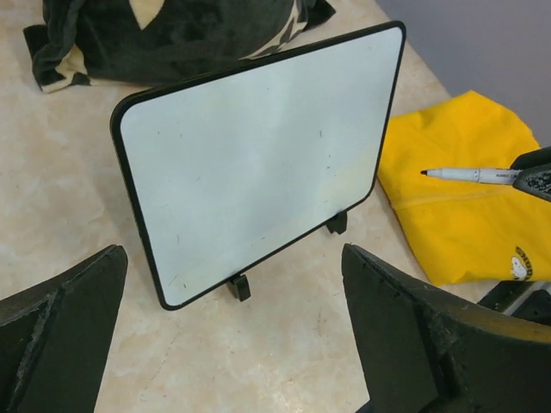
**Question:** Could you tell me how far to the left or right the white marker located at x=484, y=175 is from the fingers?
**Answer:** 15.4 cm right

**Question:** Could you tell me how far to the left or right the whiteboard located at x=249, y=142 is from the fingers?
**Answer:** 1.3 cm right

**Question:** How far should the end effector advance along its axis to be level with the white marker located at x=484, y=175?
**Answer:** 7.9 cm

